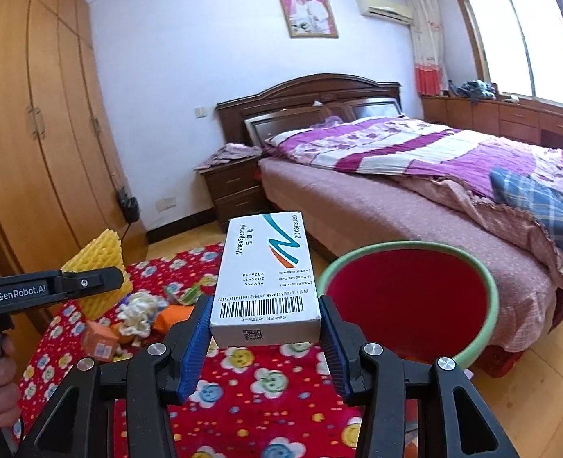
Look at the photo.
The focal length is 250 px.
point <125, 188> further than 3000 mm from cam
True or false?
false

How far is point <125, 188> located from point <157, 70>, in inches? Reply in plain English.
Point <157, 70> lies at a distance from point <125, 188> of about 40.0 in.

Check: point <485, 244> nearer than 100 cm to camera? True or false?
true

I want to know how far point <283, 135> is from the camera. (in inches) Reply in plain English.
Seen from the camera, point <283, 135> lies at a depth of 69.4 in.

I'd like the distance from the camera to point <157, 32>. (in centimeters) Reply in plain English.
From the viewpoint of this photo, point <157, 32> is 145.2 cm away.

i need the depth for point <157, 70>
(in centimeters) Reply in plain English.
Point <157, 70> has a depth from the camera of 158.6 cm.

